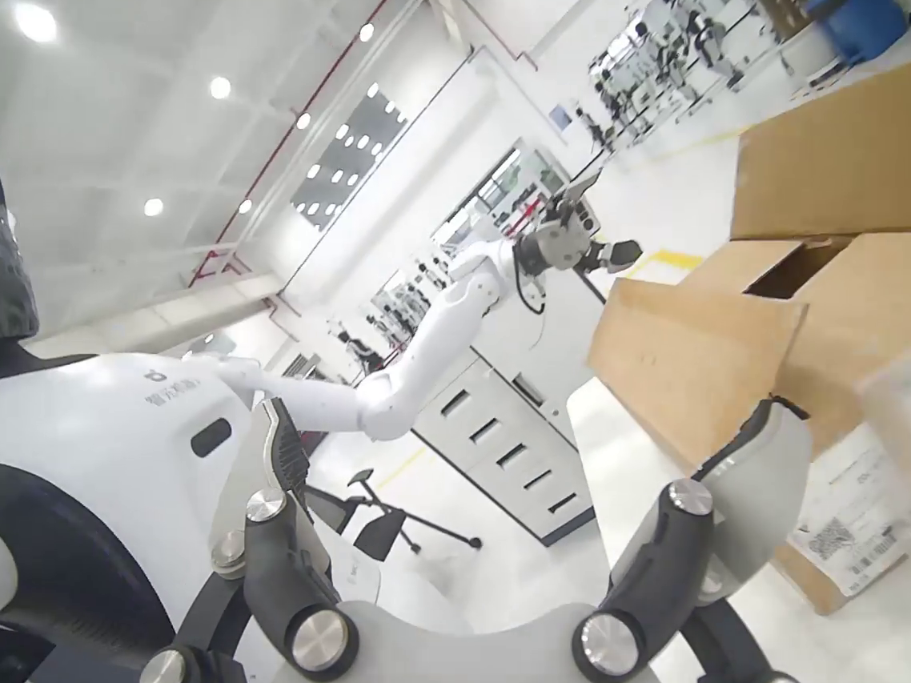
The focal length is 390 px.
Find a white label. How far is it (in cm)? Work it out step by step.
Position in the image: (844, 531)
Opposite edges: (803, 554), (894, 479)
Span in pixels = sqrt((894 - 803)^2 + (554 - 479)^2) = 118 px
Actual span ≈ 8.0 cm
Depth = focal length * actual span / span in pixels = 390 * 8.0 / 118 = 26.4 cm
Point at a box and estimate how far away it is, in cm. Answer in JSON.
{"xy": [887, 217], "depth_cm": 25.7}
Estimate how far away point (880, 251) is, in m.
0.267
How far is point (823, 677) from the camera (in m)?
0.256
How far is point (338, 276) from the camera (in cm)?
531.0
